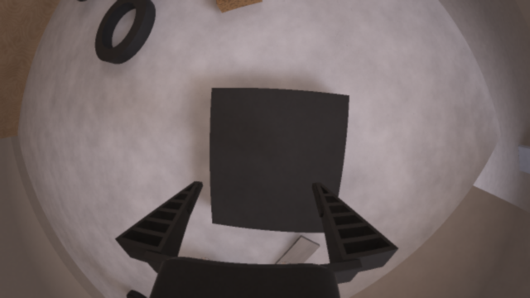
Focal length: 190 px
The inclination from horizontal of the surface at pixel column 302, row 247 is 0°.
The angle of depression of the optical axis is 80°.
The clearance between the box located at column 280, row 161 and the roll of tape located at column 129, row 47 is 6in.
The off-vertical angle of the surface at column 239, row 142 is 90°.
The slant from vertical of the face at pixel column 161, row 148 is 90°.
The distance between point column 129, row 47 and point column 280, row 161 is 10in.
